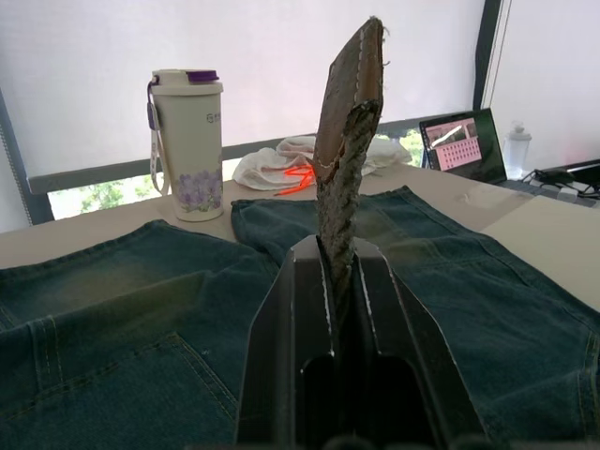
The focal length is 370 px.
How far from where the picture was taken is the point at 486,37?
116.6cm

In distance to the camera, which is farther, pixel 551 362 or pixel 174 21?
pixel 174 21

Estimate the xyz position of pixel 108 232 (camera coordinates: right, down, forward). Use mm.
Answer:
(-237, 5, 460)

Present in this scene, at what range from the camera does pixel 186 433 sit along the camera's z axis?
214mm

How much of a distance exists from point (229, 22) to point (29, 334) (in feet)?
2.388

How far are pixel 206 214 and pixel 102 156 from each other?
34.6cm

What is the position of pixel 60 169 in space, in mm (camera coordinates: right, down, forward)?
(-427, -108, 658)

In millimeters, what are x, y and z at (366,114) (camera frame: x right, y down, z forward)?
(13, -22, 71)

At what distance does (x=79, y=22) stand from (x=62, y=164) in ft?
0.809

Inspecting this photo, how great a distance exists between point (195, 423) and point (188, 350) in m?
0.062

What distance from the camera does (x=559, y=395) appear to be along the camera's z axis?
221 millimetres

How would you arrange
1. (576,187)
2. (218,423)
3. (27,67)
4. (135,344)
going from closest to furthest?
(218,423) → (135,344) → (27,67) → (576,187)

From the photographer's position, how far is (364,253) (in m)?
0.075

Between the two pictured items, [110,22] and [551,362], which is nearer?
[551,362]

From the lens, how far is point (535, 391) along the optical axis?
8.95 inches

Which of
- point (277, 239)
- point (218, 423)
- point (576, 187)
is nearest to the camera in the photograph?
point (218, 423)

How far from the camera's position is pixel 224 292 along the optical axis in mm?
326

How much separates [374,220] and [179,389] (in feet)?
1.049

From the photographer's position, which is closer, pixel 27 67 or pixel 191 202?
pixel 191 202

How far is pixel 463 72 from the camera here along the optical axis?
120.2 cm

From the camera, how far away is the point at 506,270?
0.372 meters

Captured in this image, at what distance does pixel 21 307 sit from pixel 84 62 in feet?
1.670

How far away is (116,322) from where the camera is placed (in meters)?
0.288
